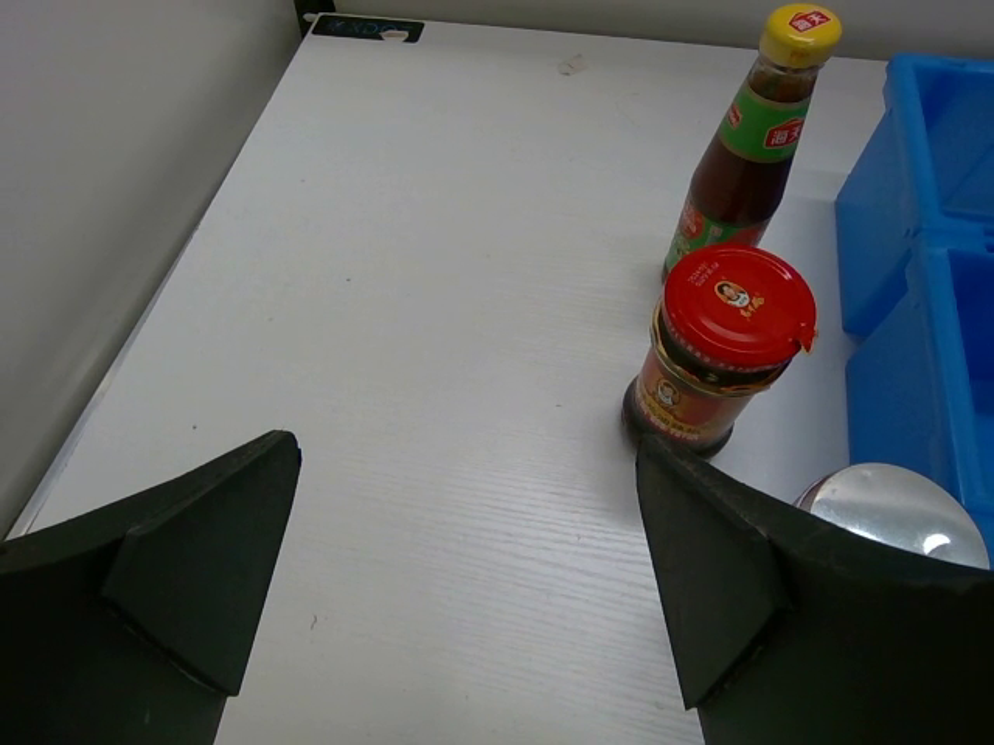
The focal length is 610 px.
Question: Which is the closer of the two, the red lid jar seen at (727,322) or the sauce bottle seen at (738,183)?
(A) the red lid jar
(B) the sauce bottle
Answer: (A) the red lid jar

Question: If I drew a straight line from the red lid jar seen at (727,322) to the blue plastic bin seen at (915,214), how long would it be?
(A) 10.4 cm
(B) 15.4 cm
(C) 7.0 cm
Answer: (B) 15.4 cm

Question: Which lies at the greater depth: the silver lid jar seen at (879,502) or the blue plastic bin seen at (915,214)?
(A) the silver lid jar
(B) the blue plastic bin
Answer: (B) the blue plastic bin

